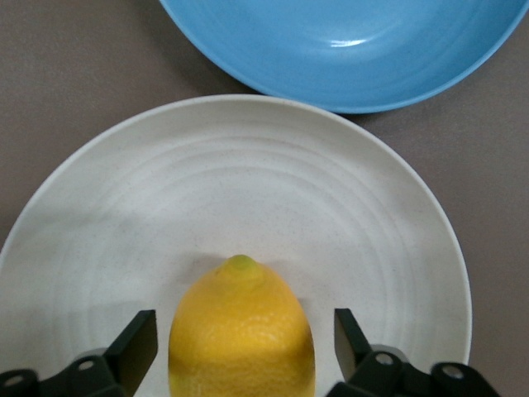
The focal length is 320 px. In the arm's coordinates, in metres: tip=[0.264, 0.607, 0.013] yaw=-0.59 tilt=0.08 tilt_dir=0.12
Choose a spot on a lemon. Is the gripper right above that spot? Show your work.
Lemon: pixel (241, 334)
Going straight down, the gripper lands at: (245, 316)
Gap right in the image ≈ -0.001 m
Gap up in the image ≈ 0.014 m, ignoring height (the point only appears below the landing spot because of the viewpoint)
Image right, in the arm's axes = (cos(yaw), sin(yaw)) = (cos(-0.59), sin(-0.59)) = (0.831, -0.556)
Image up, in the arm's axes = (-sin(yaw), cos(yaw)) = (0.556, 0.831)
Move = gap right × image right + gap up × image up = -0.001 × (0.831, -0.556) + 0.014 × (0.556, 0.831) = (0.007, 0.012) m
Target = tip + move = (0.264, 0.607) + (0.007, 0.012) = (0.271, 0.619) m
Length of the move = √(0.007² + 0.012²) = 0.014 m
Lined up (within 0.02 m)? 0.014 < 0.02, so yes
